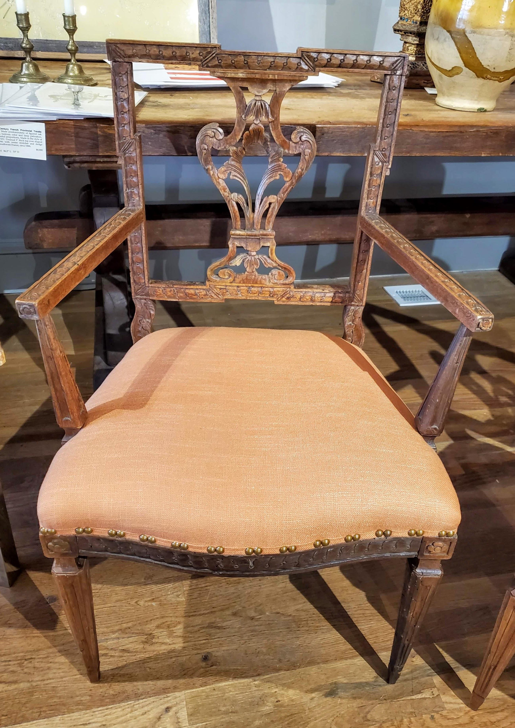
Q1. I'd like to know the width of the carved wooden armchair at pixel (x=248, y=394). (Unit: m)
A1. ~0.62 meters

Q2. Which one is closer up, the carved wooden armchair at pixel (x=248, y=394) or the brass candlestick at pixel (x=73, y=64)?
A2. The carved wooden armchair

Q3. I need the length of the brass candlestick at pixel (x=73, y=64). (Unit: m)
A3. ~0.15 meters

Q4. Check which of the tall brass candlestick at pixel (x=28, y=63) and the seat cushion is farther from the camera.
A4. The tall brass candlestick

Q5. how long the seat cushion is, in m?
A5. ~0.55 meters

